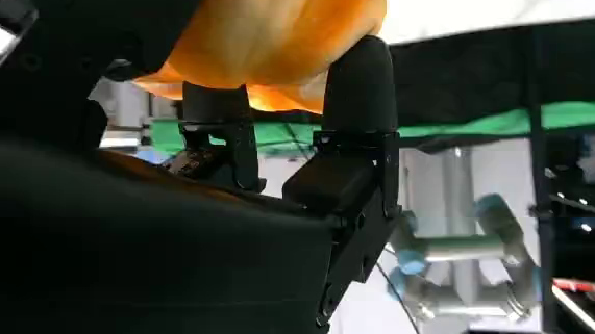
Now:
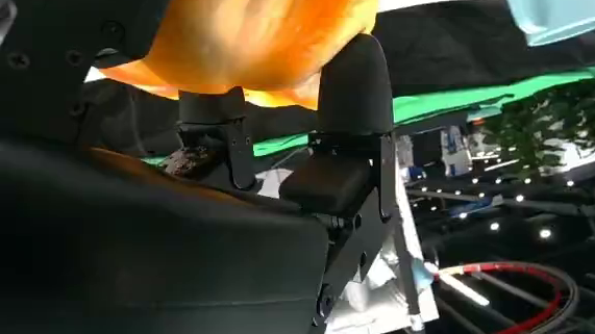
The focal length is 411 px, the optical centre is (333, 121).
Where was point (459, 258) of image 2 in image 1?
[571, 272]
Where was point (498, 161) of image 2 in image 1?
out of view
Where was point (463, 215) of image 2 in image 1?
[587, 228]
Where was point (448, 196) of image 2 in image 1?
[571, 203]
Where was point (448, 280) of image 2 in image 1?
[558, 294]
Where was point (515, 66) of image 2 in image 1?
out of view
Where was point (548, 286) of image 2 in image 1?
out of view
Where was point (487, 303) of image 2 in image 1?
out of view
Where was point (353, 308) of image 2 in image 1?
[458, 300]
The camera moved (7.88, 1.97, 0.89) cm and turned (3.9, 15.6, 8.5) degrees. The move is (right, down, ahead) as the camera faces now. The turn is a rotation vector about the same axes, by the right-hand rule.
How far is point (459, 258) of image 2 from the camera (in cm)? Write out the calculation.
Match in image 1: (571, 272)
Lens distortion: small
Corrected for the turn = (571, 272) rotated by (-3.9, -15.6, -8.5) degrees = (462, 259)
Shift in x = 462 − 459 = 3 px, too small to triangulate
Depth by eye ≈ 537.8 cm
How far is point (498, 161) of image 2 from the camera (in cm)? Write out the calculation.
Match in image 1: out of view, so can't triangulate
Depth by eye ≈ 486.5 cm
